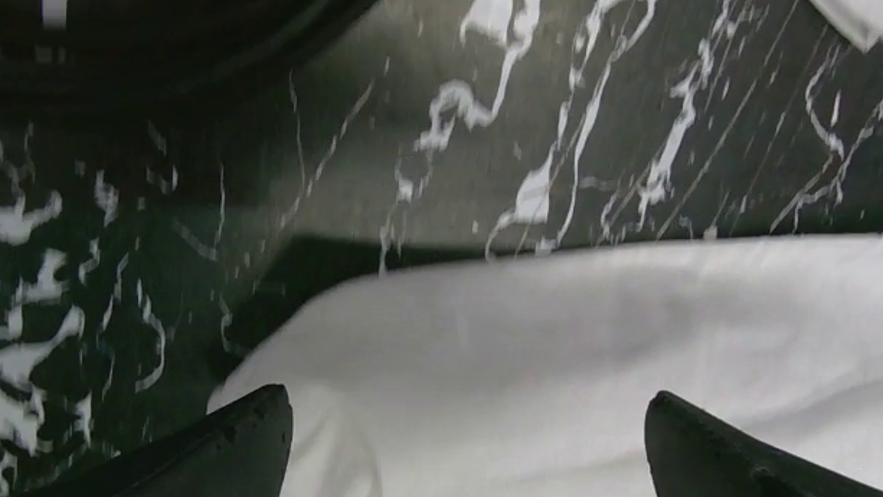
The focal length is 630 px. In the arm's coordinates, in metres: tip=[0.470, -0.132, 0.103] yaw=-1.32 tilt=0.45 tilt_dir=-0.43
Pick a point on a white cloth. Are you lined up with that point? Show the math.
White cloth: pixel (879, 5)
Where the gripper would land: (400, 261)
Offset right in the picture ≈ 0.171 m
Offset up in the picture ≈ 0.080 m
Picture right, in the arm's axes = (cos(yaw), sin(yaw)) = (cos(-1.32), sin(-1.32)) = (0.248, -0.969)
Picture up, in the arm's axes = (-sin(yaw), cos(yaw)) = (0.969, 0.248)
Move = offset right × picture right + offset up × picture up = 0.171 × (0.248, -0.969) + 0.080 × (0.969, 0.248) = (0.120, -0.146) m
Target = tip + move = (0.470, -0.132) + (0.120, -0.146) = (0.590, -0.278) m
Distance to move = √(0.120² + (-0.146)²) = 0.189 m
Lined up (within 0.02 m)? 0.189 ≥ 0.02, so no
